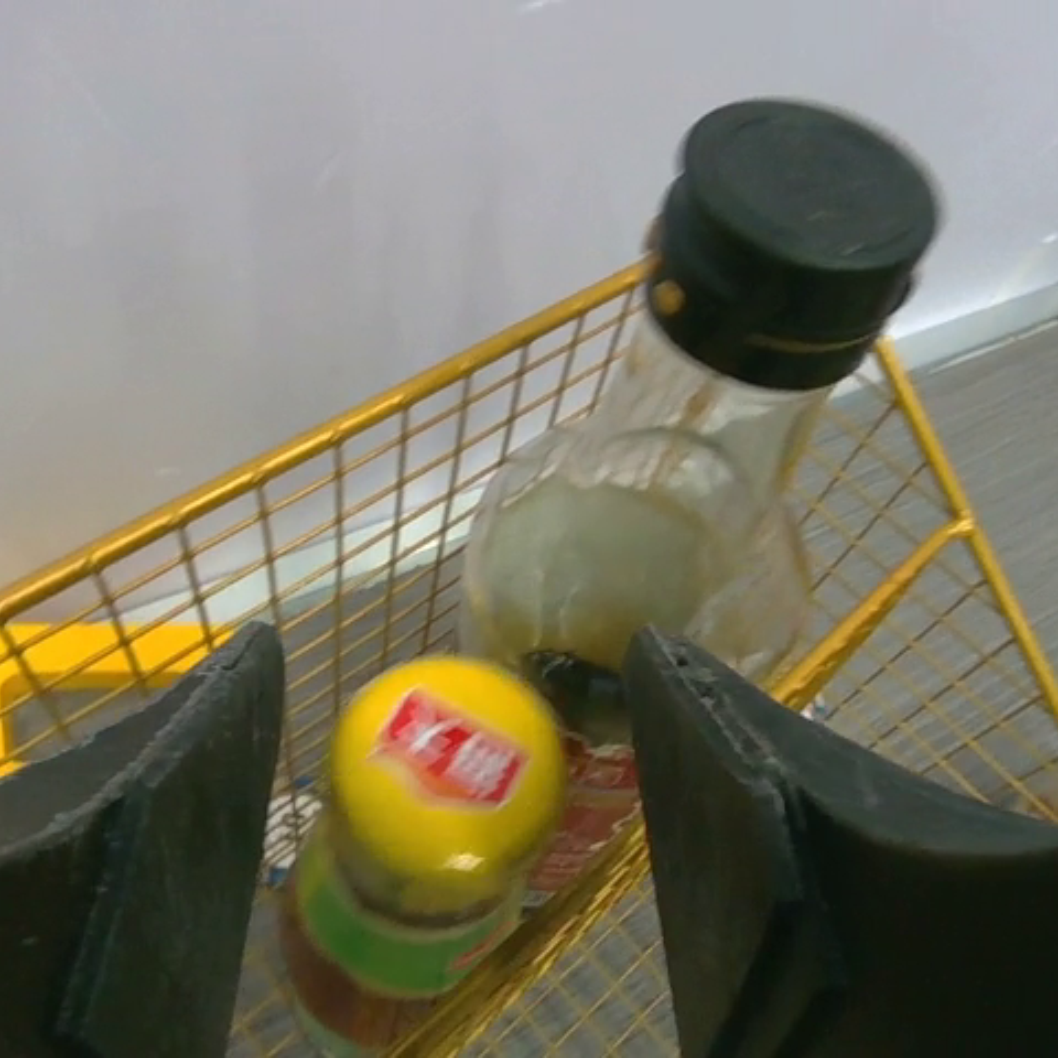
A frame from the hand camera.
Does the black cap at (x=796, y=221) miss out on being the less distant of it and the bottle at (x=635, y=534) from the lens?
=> no
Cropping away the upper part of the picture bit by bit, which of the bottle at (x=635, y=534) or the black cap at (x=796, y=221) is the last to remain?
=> the bottle
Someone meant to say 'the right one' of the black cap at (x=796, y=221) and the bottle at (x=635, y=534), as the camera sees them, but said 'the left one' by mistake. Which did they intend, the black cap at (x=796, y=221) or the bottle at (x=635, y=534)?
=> the black cap
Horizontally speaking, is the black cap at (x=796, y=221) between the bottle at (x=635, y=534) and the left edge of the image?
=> no
